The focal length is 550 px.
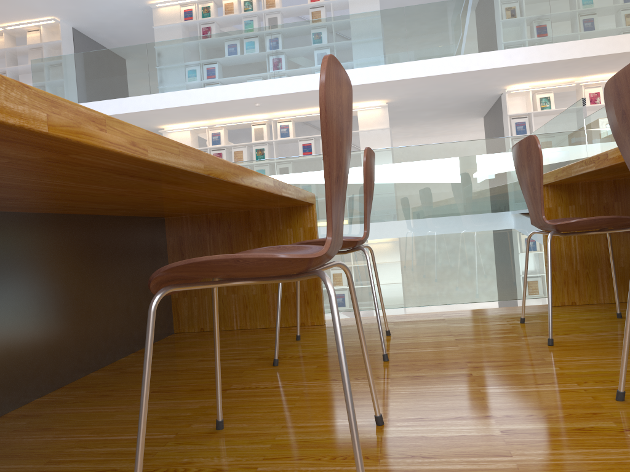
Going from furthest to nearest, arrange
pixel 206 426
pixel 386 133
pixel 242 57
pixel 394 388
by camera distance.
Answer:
pixel 386 133, pixel 242 57, pixel 394 388, pixel 206 426

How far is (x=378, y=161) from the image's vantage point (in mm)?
2599

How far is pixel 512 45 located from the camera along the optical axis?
7.02 m

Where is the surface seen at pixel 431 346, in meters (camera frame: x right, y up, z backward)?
(0.40, -0.38, -1.89)

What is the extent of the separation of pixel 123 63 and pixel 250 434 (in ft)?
25.3

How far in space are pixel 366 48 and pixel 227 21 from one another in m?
2.80

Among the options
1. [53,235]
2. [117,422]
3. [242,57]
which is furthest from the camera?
[242,57]

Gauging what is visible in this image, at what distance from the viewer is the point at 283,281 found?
38.6 inches

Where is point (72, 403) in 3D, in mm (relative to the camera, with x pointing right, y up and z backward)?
(-684, -473, -1541)

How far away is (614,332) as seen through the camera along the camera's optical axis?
1879mm

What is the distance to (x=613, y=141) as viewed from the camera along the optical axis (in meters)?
2.52

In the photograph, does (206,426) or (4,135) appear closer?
(4,135)

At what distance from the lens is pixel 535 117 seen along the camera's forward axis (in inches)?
423

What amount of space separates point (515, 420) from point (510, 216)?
158cm

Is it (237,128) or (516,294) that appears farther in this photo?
(237,128)

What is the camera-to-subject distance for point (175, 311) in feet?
8.54

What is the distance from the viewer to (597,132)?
253cm

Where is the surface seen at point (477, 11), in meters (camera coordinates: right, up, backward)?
(2.10, 2.91, -7.08)

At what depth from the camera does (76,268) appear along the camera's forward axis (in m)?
1.87

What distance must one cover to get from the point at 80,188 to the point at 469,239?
1886mm

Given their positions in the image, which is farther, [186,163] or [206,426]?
[206,426]

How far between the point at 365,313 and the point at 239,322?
8.23 meters

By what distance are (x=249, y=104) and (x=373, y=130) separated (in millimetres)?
1939
